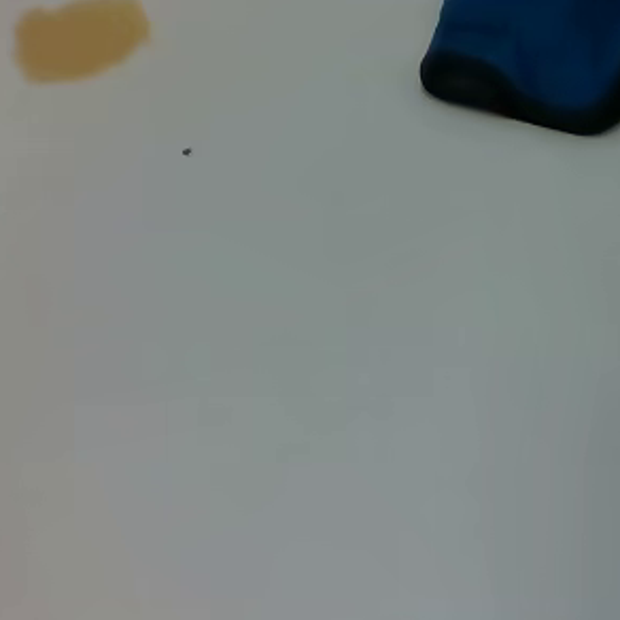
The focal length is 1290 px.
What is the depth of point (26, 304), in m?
0.553
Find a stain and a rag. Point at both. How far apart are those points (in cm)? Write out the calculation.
Stain: at (83, 39), depth ~ 63.8 cm
Rag: at (557, 56), depth ~ 61.7 cm
Gap across the image ~ 23.1 cm
Depth gap = 63.8 - 61.7 = 2.1 cm
Distance = sqrt(gap across the image**2 + depth gap**2) = sqrt(23.1**2 + 2.1**2) = 23.2 cm
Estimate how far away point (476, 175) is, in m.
0.590
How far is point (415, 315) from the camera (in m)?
0.549
